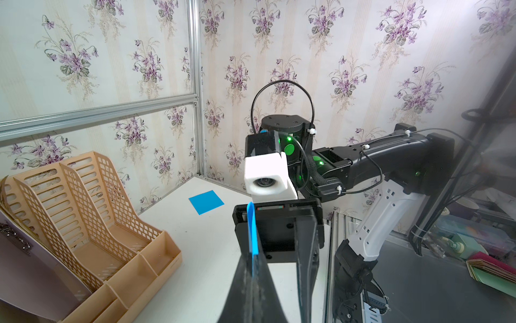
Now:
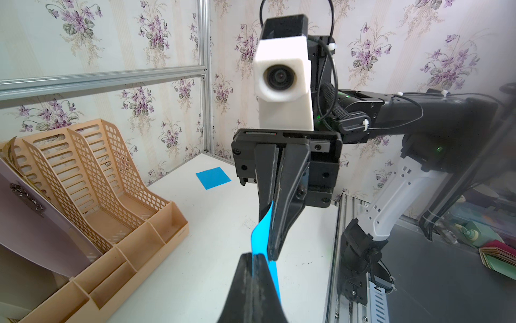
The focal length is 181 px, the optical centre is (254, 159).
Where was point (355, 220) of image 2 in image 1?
[346, 240]
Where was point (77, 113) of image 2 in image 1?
[70, 147]
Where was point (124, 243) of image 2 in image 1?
[115, 279]
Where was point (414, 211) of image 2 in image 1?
[403, 226]
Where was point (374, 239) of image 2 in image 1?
[365, 260]
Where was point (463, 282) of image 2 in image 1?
[454, 296]
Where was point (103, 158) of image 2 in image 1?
[94, 189]
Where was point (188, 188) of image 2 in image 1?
[181, 214]
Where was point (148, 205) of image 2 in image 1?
[140, 234]
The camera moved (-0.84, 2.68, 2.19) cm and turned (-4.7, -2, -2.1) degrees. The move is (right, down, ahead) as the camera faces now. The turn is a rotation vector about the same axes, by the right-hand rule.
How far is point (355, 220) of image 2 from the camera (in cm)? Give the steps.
Match in image 1: (346, 240)
Lens distortion: small
Corrected for the turn = (346, 240) rotated by (4.7, 2, 2.1) degrees = (348, 227)
Parallax in x = 348 − 355 = -7 px, too small to triangulate
Depth ≈ 48.0 cm
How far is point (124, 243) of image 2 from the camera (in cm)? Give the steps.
Match in image 1: (115, 279)
Lens distortion: small, but non-square pixels can throw off triangulation
Depth ≈ 43.2 cm
